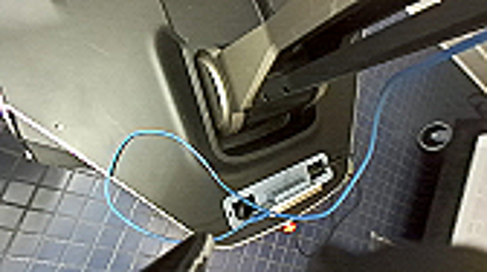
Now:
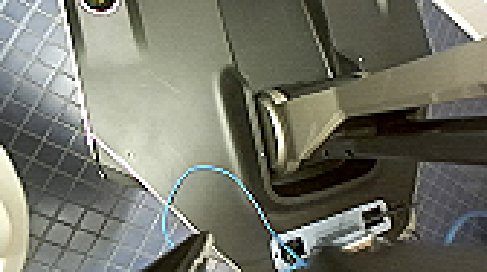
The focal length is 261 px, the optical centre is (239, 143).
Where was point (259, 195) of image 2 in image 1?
[208, 155]
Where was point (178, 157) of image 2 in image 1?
[116, 125]
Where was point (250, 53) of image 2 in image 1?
[186, 14]
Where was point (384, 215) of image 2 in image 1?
[326, 166]
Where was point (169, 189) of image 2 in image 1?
[109, 160]
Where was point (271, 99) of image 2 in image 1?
[209, 55]
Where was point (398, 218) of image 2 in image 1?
[338, 168]
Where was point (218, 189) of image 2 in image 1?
[164, 154]
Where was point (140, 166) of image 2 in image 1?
[72, 137]
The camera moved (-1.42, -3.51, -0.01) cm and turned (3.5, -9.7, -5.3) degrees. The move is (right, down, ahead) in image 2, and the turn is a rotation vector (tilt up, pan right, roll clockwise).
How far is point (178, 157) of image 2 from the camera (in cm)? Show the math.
Match in image 1: (116, 125)
Lens distortion: small
With the camera's turn undone = (116, 125) rotated by (-3.5, 9.7, 5.3) degrees = (168, 133)
Shift in y = 133 − 157 = -24 px
Pixels from centre = 133 − 143 = -10 px
Depth = (focal length × move down − pixels from centre × move ahead) / shift = (261 × (-3.51) − (-10) × (-0.01)) / (-24) = (-916.11 − 0.1) / (-24) = -916.21 / (-24) = 38.2 cm
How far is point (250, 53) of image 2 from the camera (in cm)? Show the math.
Match in image 1: (186, 14)
Lens distortion: small
With the camera's turn undone = (186, 14) rotated by (-3.5, 9.7, 5.3) degrees = (242, 33)
Shift in y = 33 − 53 = -20 px
Pixels from centre = 33 − 143 = -110 px
Depth = (focal length × move down − pixels from centre × move ahead) / shift = (261 × (-3.51) − (-110) × (-0.01)) / (-20) = (-916.11 − 1.1) / (-20) = -917.21 / (-20) = 45.9 cm
